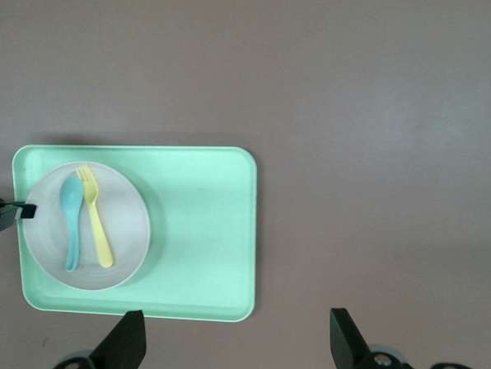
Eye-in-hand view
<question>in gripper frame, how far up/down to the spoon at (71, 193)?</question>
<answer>Move 3.3 cm up.</answer>
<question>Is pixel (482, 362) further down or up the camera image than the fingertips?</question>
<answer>Pixel (482, 362) is further down in the camera image.</answer>
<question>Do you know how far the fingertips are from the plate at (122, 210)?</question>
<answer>The plate at (122, 210) is 38.0 cm away.</answer>
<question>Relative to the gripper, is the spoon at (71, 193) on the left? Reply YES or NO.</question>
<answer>YES</answer>
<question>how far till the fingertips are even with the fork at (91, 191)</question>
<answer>The fork at (91, 191): 32.0 cm.</answer>
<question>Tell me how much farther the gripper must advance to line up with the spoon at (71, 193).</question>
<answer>I'd say 31.0 cm.</answer>
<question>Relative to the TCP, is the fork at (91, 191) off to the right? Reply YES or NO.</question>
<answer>NO</answer>
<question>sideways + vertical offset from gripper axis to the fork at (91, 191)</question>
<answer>You'd move 23.8 cm left and 3.4 cm up.</answer>
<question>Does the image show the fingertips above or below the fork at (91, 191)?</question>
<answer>In the image, the fingertips are below the fork at (91, 191).</answer>
